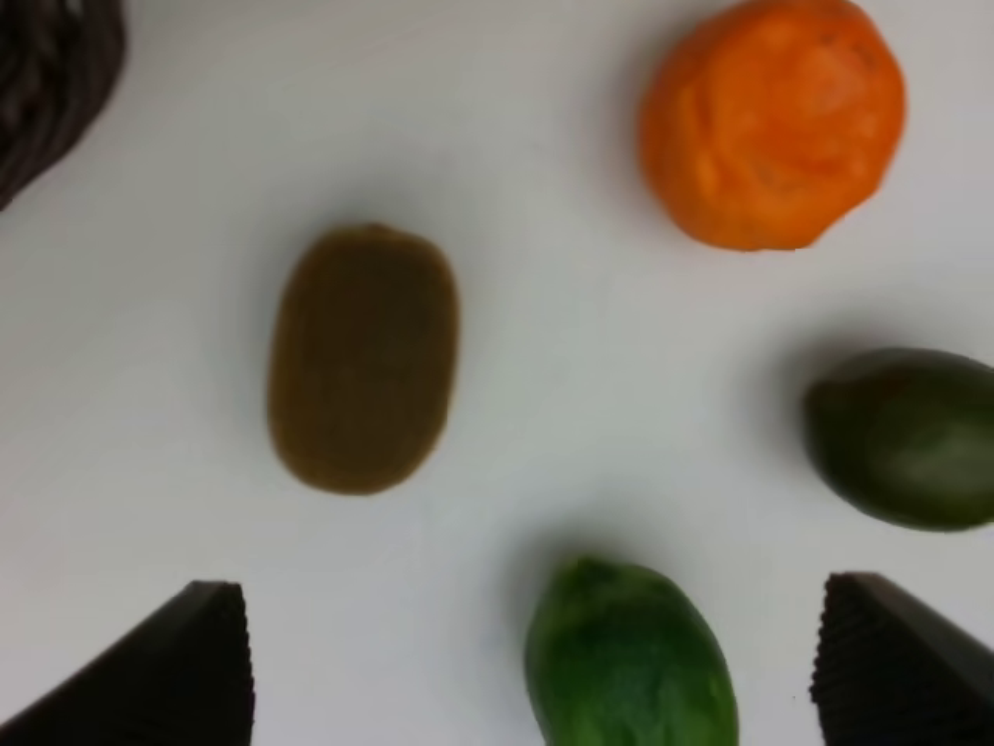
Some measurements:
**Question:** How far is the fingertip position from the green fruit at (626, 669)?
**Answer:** roughly 14.1 cm

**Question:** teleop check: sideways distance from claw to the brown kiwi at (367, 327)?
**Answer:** 3.7 cm to the left

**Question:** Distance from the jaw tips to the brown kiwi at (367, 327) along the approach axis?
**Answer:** roughly 11.5 cm

